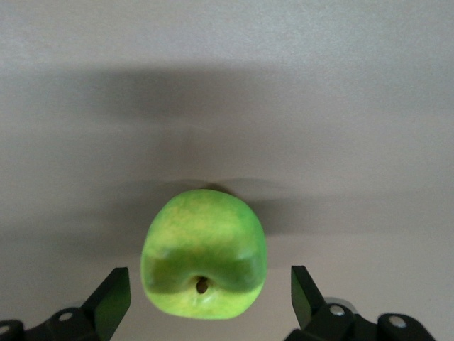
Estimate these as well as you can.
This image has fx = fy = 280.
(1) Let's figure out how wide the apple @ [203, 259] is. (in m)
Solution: 0.075 m wide.
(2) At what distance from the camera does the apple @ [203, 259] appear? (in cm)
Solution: Its depth is about 14.8 cm.
